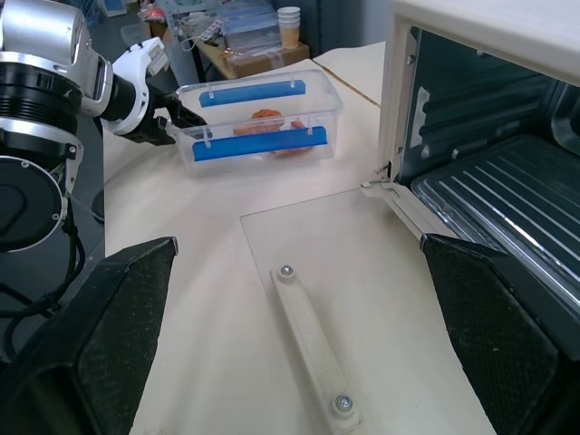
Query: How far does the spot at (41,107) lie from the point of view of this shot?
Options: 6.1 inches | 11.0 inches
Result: 11.0 inches
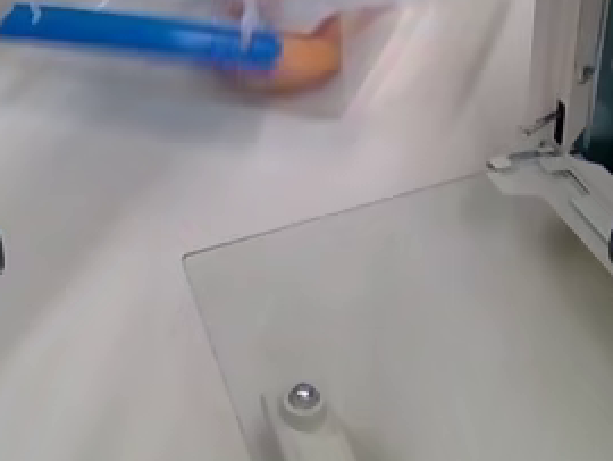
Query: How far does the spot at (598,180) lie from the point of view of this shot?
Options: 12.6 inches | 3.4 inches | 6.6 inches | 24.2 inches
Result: 12.6 inches
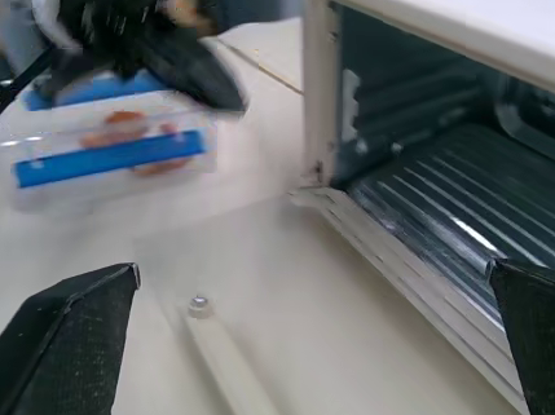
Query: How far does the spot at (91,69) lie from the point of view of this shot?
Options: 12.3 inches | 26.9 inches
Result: 12.3 inches
